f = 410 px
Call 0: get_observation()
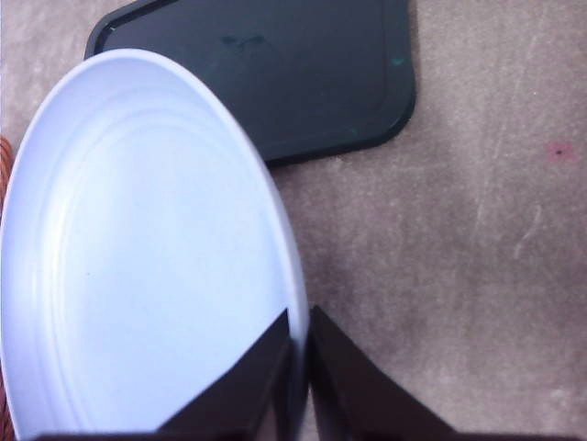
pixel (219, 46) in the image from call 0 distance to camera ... 10.9 in
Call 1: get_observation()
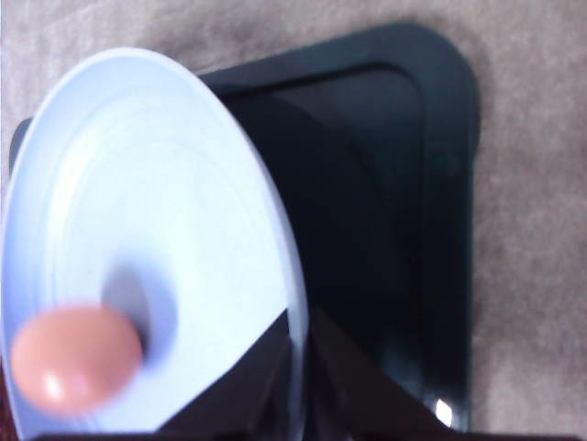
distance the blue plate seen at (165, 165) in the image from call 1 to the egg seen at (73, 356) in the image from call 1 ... 3.1 in
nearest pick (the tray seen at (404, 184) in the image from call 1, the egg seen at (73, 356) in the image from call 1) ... The tray
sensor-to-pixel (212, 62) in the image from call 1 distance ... 6.2 in
